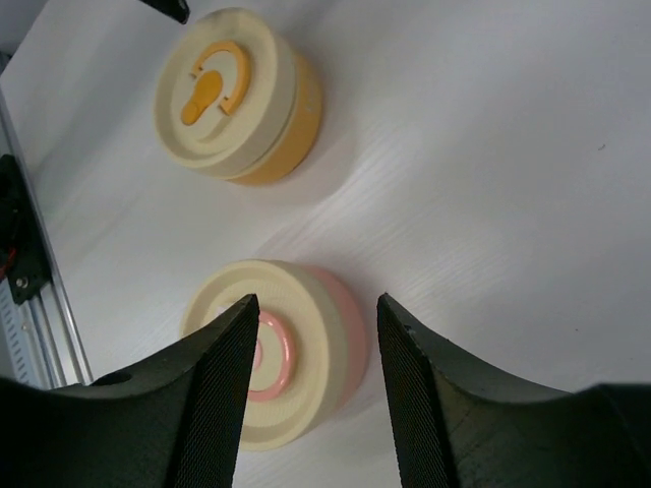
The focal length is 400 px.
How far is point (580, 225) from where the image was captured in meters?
0.221

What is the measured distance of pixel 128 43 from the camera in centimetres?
43.0

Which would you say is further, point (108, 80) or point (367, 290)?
point (108, 80)

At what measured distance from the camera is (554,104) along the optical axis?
0.231m

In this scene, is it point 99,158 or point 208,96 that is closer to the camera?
point 208,96

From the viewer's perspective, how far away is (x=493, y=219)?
0.242 metres

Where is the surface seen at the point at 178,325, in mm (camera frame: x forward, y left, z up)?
(363, 134, -72)

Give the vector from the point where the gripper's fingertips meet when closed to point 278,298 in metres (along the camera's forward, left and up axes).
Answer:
(0.094, 0.025, -0.011)

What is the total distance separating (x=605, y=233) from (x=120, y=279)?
0.413 metres

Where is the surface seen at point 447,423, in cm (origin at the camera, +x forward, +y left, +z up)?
(6.8, -2.1, -3.0)

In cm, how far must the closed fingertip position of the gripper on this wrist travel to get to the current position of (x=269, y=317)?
9.7

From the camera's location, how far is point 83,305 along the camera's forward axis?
1.426 ft

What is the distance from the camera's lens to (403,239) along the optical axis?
26.8cm

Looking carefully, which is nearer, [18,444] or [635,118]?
[18,444]

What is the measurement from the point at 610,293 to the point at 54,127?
0.591m

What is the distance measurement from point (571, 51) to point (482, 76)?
4.9cm

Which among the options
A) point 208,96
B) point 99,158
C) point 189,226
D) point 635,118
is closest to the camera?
point 635,118

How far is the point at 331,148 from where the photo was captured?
0.985 ft

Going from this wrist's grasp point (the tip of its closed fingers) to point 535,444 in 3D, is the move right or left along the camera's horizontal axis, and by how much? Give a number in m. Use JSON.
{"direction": "right", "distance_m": 0.029}

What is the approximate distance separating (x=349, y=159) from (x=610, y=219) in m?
0.166

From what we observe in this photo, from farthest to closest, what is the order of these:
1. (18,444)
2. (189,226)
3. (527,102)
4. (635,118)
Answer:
(189,226) → (527,102) → (635,118) → (18,444)

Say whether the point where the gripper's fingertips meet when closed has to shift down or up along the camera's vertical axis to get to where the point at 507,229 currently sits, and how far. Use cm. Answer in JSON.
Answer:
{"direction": "up", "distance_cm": 3.1}

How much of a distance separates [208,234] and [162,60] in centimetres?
19.4

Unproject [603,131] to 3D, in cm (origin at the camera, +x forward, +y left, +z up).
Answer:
(21.9, -15.4, 6.4)

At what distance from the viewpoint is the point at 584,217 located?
8.66 inches

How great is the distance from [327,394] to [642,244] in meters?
0.186

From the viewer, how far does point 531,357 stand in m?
0.227
